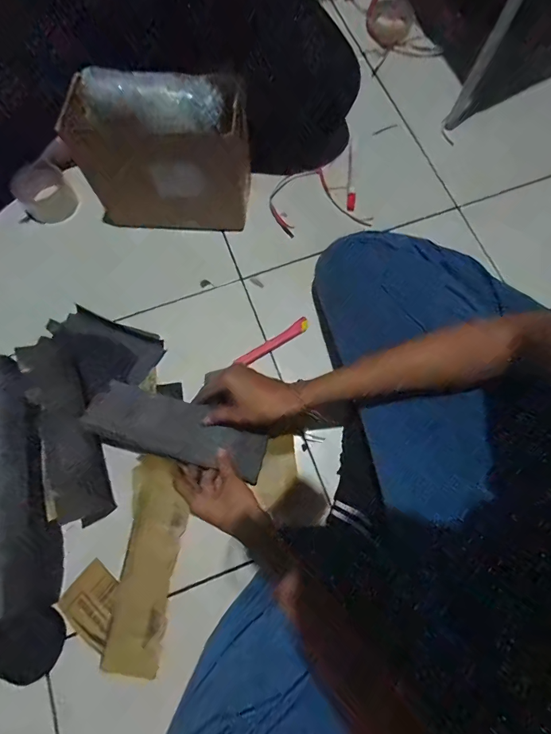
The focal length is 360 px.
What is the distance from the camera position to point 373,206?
35.71 inches

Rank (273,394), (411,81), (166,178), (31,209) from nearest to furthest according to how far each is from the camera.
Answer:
(273,394), (166,178), (31,209), (411,81)

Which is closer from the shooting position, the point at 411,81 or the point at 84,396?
the point at 84,396

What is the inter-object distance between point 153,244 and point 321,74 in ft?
1.48

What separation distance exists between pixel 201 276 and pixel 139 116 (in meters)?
0.36

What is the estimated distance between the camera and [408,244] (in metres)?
0.48

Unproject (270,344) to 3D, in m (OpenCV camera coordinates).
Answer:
(-0.008, -0.035, 0.556)

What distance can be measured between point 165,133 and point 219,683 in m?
0.69

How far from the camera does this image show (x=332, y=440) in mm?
519

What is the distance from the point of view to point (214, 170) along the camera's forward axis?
52.0cm

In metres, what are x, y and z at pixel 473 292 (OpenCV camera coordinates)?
(0.242, -0.091, 0.443)

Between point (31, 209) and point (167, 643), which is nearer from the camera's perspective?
point (167, 643)

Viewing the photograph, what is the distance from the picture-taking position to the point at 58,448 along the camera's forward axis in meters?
0.47

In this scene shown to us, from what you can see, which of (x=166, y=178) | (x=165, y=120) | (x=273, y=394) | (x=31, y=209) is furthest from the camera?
(x=31, y=209)

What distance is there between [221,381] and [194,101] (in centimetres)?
36.2

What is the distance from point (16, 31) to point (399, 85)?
677 mm

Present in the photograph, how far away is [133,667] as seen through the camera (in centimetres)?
44.1

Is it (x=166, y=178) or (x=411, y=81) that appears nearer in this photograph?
(x=166, y=178)

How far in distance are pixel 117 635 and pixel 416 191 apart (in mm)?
959

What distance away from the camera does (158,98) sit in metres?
0.46

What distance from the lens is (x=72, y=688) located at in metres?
0.43

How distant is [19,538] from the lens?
1.455 feet

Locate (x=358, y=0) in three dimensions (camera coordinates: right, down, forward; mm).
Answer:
(174, -772, 762)
